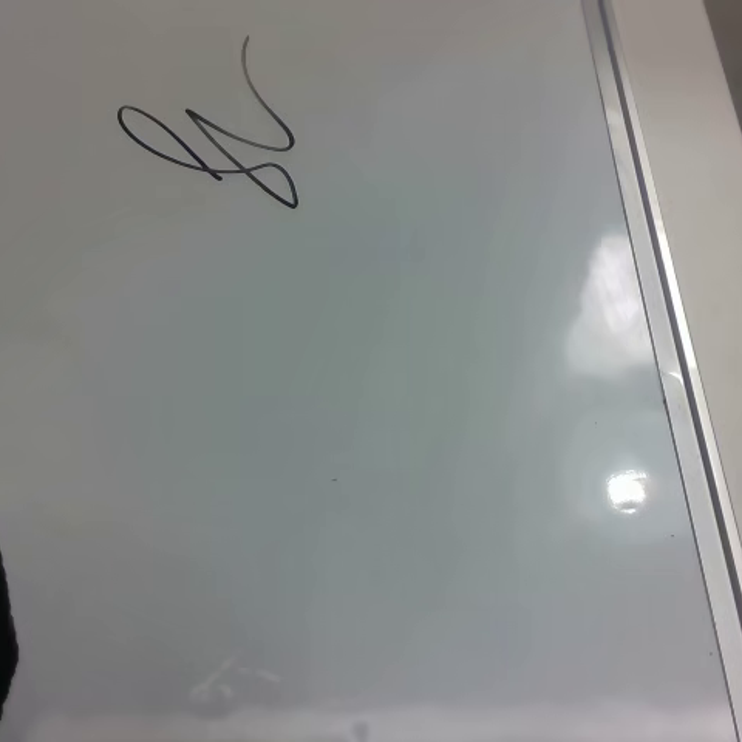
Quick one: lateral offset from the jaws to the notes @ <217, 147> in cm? left by 8.6 centimetres
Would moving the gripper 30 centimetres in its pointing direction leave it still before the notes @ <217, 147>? yes
